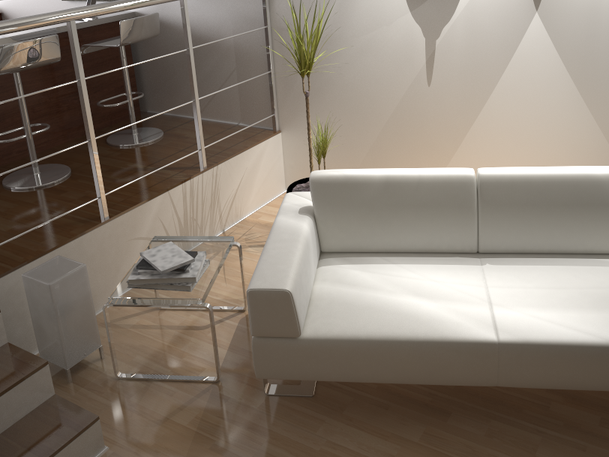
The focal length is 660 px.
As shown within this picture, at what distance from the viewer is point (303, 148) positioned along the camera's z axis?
14.5 ft

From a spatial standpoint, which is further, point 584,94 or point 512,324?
point 584,94

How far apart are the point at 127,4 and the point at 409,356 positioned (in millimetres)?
2111

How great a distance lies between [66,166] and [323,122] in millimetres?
1636

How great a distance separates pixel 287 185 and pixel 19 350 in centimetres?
234

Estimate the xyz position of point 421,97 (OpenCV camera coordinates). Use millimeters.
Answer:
(686, -768, 3793)

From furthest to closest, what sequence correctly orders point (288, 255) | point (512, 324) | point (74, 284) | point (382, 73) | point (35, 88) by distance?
point (35, 88)
point (382, 73)
point (74, 284)
point (288, 255)
point (512, 324)

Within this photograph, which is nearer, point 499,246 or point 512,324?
point 512,324

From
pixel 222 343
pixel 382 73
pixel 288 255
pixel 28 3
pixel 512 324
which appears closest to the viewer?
pixel 512 324

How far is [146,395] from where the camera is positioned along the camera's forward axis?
2.84 meters

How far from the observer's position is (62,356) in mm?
2890

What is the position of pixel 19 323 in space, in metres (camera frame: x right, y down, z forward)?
(-1.27, 0.41, 3.03)

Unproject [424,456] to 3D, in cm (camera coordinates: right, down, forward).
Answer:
(42, 79, 245)

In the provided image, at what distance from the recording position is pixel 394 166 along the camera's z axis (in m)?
4.09

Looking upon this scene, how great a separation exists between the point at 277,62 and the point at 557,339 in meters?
2.62

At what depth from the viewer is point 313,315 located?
2.58m

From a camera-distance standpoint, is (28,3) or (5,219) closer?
(5,219)

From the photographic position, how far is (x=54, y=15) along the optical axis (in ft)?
9.22

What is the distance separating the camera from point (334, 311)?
2.58 metres

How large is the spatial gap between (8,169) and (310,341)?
2608 mm

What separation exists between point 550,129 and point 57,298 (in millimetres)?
2564

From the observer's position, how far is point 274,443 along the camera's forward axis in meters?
2.56

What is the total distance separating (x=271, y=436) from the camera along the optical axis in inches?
102
